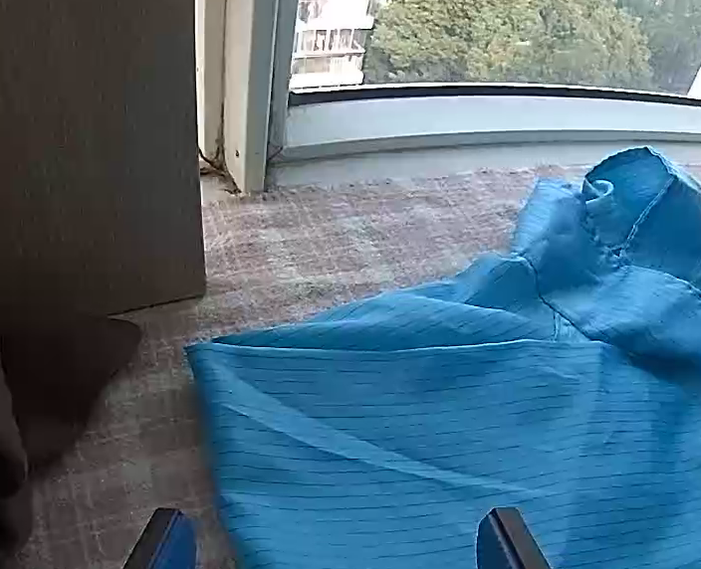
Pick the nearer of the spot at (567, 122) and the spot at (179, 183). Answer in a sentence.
Pretty sure it's the spot at (179, 183).

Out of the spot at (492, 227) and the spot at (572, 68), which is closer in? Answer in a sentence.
The spot at (492, 227) is closest.

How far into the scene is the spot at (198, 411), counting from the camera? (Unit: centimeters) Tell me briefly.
Roughly 24.6 cm.

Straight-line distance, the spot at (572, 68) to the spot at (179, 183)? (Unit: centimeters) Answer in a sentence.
It's about 36.1 cm.

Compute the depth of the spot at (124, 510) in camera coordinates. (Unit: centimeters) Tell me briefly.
Close to 21.0 cm.

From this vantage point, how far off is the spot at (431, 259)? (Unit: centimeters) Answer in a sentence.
That's 33.0 cm.

